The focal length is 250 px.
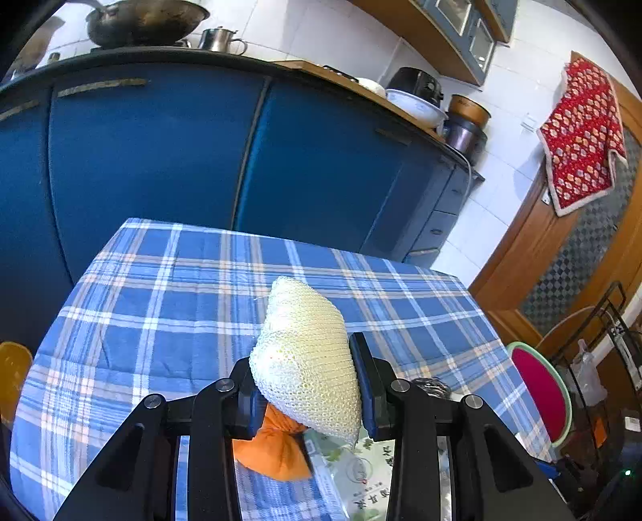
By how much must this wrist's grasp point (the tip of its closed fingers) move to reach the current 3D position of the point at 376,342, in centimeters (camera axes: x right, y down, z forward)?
(6.3, 3.5, 11.0)

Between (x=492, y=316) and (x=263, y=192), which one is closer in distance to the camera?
(x=263, y=192)

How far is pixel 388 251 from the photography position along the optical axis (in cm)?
98.0

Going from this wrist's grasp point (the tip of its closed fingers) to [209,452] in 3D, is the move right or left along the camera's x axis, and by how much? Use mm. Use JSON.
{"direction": "left", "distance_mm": 26}

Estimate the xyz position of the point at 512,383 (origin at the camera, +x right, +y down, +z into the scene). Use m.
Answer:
(0.278, 0.154, 0.239)

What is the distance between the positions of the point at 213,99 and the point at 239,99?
4.6 centimetres

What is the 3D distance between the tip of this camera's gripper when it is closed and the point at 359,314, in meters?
0.144

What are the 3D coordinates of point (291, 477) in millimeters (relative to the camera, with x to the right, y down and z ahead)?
(-15, 127, 114)

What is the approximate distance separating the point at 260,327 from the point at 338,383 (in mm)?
145

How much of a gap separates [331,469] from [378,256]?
35.45 inches

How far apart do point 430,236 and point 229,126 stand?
1070mm

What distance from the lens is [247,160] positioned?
1.379ft

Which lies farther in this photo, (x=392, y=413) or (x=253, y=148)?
(x=253, y=148)

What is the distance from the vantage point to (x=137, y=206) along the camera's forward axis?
13.48 inches

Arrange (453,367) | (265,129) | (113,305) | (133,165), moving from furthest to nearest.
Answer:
(265,129) > (133,165) > (453,367) > (113,305)

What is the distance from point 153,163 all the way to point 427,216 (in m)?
1.018

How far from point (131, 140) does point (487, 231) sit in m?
1.494

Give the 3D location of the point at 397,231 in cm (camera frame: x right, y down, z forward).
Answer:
(31.8, -16.3, 91.3)

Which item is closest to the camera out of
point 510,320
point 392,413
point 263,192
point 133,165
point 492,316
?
point 392,413

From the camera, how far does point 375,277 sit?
1.094 feet

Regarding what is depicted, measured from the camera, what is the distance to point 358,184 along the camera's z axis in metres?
0.622

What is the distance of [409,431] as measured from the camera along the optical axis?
0.053 metres

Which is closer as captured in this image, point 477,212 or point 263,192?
point 263,192

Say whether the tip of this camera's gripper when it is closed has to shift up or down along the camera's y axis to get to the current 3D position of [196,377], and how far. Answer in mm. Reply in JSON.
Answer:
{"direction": "down", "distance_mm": 41}

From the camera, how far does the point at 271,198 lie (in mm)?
508

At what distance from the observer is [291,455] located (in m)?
0.123

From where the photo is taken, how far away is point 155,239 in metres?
0.253
